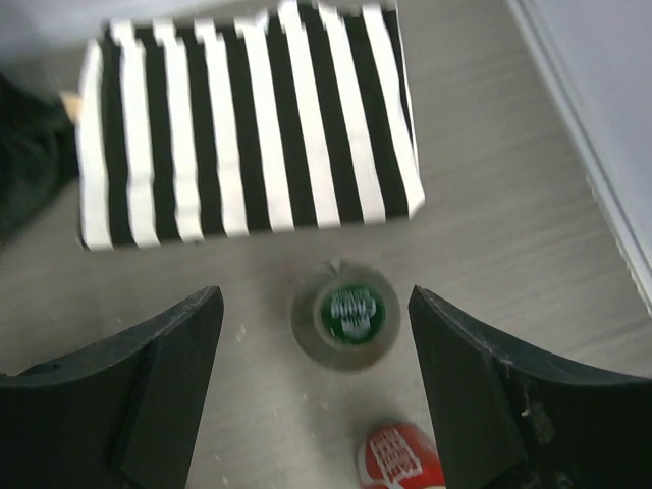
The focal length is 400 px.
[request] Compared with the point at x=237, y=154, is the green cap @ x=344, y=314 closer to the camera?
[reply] Yep.
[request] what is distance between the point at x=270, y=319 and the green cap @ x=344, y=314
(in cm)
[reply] Around 17.4 centimetres, point to point.
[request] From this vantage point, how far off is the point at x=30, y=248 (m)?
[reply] The camera is 0.336 metres from the point at x=30, y=248.
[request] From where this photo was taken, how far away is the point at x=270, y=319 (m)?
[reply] It's 0.327 metres away.
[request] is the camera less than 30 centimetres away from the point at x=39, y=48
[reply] Nope.
